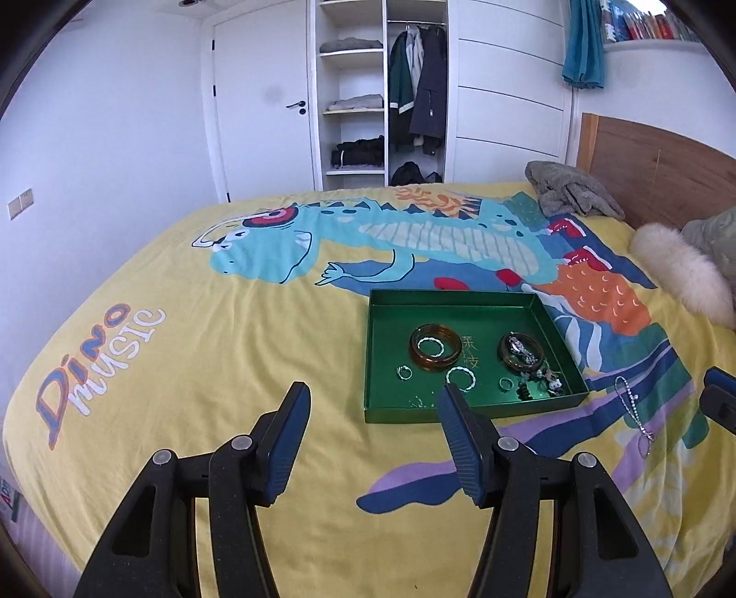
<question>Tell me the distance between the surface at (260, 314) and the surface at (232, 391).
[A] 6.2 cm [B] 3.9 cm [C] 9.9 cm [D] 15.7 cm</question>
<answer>D</answer>
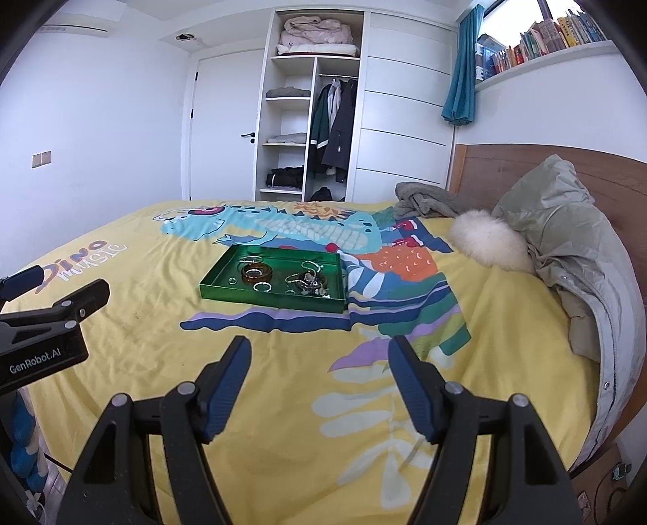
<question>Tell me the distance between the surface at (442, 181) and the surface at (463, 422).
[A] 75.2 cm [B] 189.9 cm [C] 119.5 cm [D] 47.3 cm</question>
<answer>B</answer>
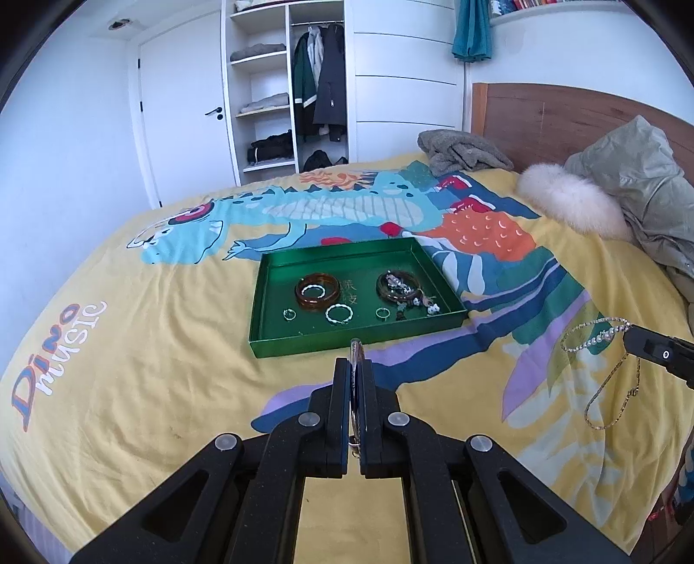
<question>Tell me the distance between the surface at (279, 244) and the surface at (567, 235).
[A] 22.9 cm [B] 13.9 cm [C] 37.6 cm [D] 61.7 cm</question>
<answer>D</answer>
